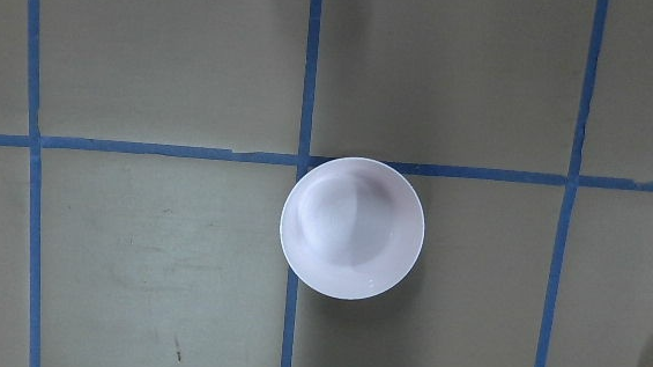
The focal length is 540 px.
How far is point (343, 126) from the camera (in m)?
0.47
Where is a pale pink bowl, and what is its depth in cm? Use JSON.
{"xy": [353, 228], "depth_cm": 48.0}
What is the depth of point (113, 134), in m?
0.47
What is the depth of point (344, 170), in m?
0.46
